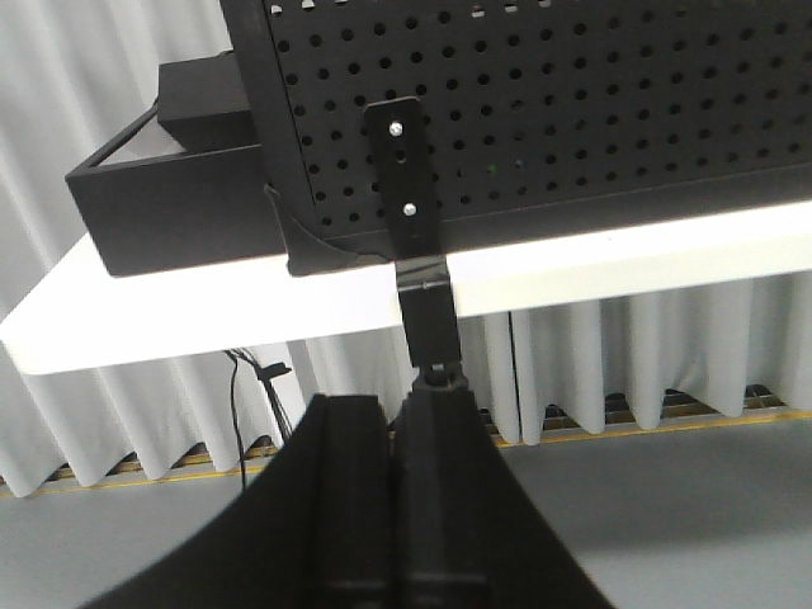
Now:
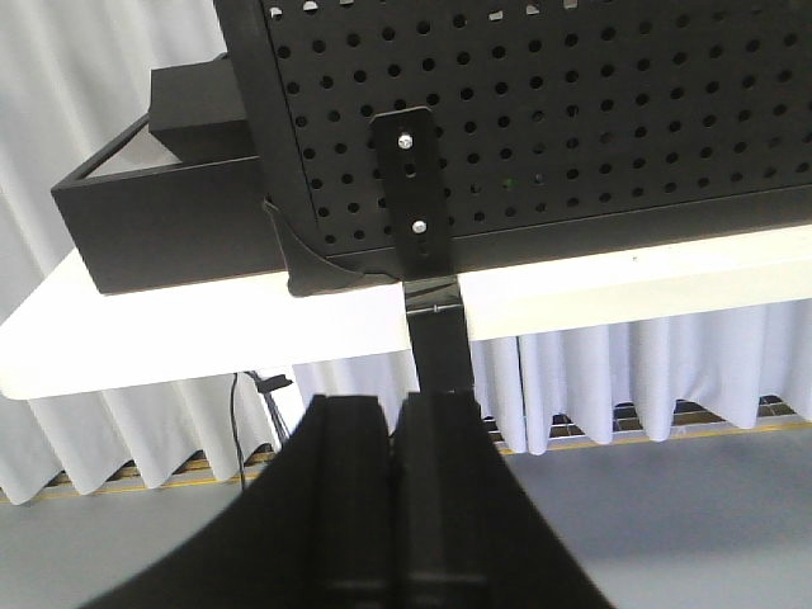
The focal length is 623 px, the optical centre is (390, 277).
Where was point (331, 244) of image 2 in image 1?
[328, 226]
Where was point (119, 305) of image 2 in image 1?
[128, 287]
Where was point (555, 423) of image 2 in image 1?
[548, 415]
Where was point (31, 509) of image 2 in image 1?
[32, 503]
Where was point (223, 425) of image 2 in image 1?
[224, 416]
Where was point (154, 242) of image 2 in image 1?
[161, 226]
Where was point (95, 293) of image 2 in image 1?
[105, 276]
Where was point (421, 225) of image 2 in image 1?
[412, 208]
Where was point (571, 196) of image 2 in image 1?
[549, 180]
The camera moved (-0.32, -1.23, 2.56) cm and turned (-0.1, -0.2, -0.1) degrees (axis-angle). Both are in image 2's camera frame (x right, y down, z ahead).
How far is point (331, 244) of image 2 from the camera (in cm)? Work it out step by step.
Match in image 1: (328, 226)
Lens distortion: small
Corrected for the turn = (328, 226) rotated by (0.1, 0.2, 0.1) degrees = (330, 225)
Shift in y = 225 - 244 = -19 px
Pixels from centre = 225 - 277 = -52 px
Depth = (focal length · move down - pixels from centre · move ahead) / shift = (623 · (-1.23) - (-52) · 2.56) / (-19) = (-766.29 - (-133.12)) / (-19) = -633.17 / (-19) = 33.3 cm
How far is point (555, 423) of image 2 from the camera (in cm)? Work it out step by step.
Match in image 1: (548, 415)
Lens distortion: small
Corrected for the turn = (548, 415) rotated by (0.1, 0.2, 0.1) degrees = (550, 414)
Shift in y = 414 - 423 = -9 px, too small to triangulate
Estimated depth ≈ 135.9 cm
